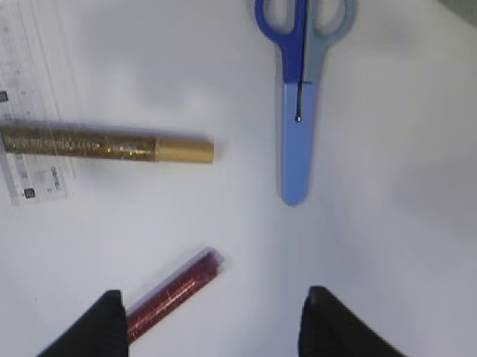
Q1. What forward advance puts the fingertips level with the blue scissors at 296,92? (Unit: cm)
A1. Something like 15.5 cm.

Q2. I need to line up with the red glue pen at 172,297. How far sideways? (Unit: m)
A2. 0.021 m left.

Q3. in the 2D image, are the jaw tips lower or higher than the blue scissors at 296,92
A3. The jaw tips are lower in the 2D image.

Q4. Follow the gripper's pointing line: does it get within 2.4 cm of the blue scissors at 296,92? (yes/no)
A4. No

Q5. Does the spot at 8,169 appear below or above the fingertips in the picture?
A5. The spot at 8,169 appears above the fingertips in the picture.

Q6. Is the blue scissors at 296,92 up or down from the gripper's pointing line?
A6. It's up.

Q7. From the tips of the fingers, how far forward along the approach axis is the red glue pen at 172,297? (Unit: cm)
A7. 12.5 cm ahead.

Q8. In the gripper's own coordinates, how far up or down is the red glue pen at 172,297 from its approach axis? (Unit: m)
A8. It's 0.089 m down.

